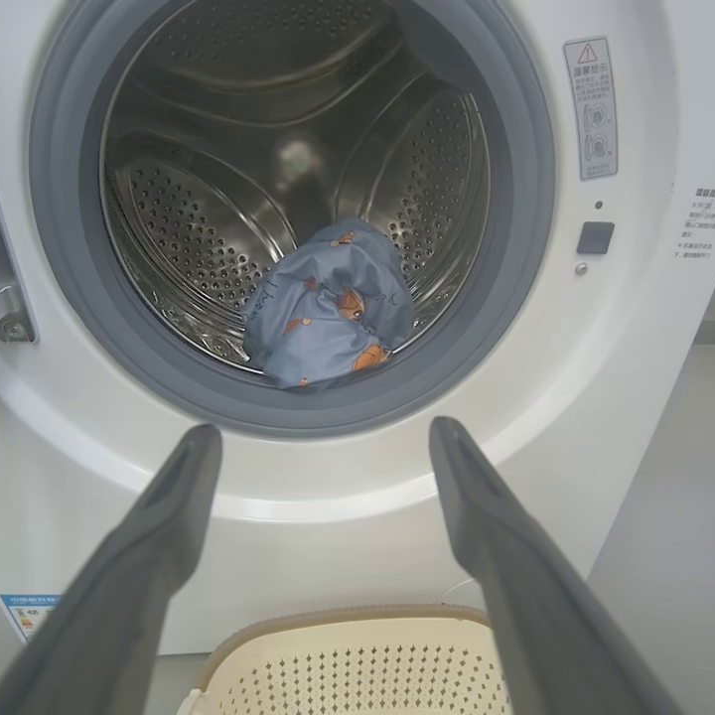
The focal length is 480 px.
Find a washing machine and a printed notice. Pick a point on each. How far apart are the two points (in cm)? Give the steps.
Washing machine: at (18, 180), depth ≈ 28.3 cm
Printed notice: at (588, 58), depth ≈ 27.5 cm
Offset across the image ≈ 34.6 cm
Depth offset = 28.3 − 27.5 = 0.8 cm
Total distance = √(offset across the image² + depth offset²) = √(34.6² + 0.8²) = 34.6 cm
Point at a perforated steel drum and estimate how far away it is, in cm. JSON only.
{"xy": [287, 130], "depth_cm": 60.1}
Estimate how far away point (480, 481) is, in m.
0.082
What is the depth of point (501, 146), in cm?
30.1
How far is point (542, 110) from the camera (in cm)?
28.6
